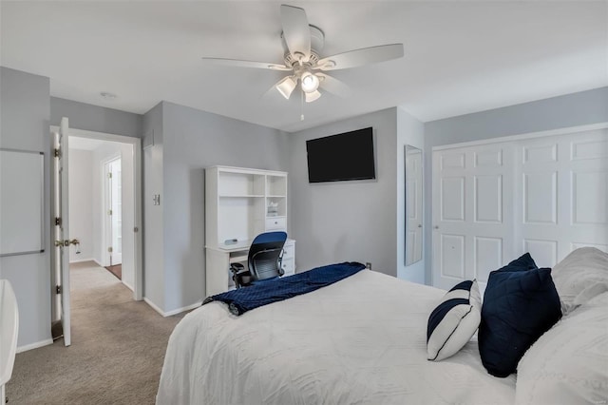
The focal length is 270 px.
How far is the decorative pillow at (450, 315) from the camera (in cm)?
110.4
